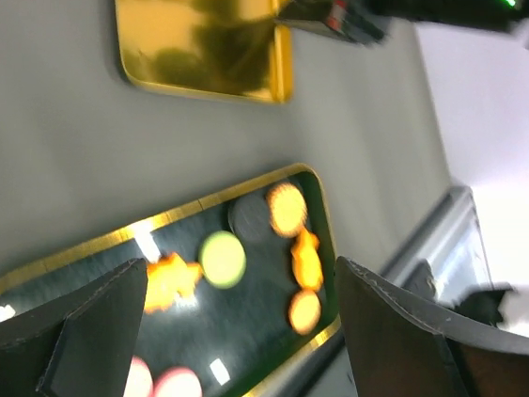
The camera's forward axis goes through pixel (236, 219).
Query: Estimate the offset from the camera to the orange fish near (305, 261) in cm, expressed along x forward, y left, z up.
Result: (37.5, -7.0, -4.2)
Query: Using the camera axes x forward, y left, z up, what are the x, y, z coordinates of the orange round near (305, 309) in cm?
Result: (38.7, -7.3, -9.4)
